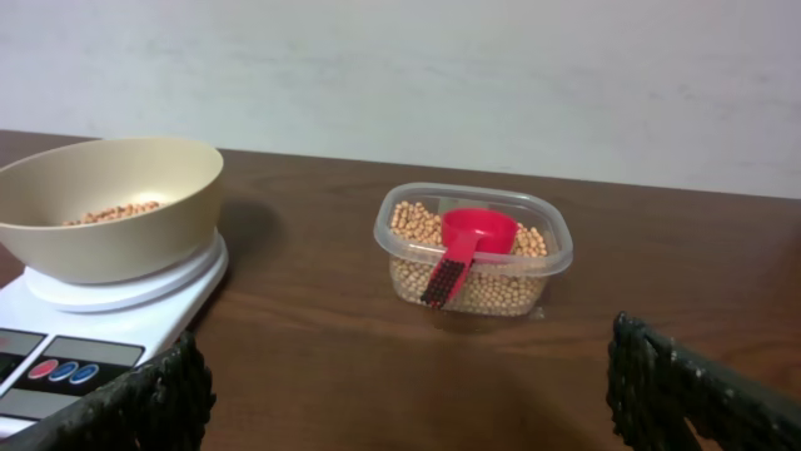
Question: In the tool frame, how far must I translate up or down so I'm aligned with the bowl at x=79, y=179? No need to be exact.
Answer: Down by 4 centimetres.

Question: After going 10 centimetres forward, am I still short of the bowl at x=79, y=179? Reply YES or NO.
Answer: YES.

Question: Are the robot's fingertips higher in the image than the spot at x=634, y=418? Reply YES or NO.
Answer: YES.

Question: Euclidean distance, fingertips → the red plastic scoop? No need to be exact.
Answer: 27 centimetres.

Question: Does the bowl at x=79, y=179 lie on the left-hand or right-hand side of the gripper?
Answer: Left.

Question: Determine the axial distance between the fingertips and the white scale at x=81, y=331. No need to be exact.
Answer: 15 centimetres.

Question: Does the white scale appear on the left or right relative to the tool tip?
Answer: Left.

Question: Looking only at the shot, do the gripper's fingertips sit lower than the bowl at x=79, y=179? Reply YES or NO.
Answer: YES.

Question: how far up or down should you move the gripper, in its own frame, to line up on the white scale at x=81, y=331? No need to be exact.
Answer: Down by 12 centimetres.

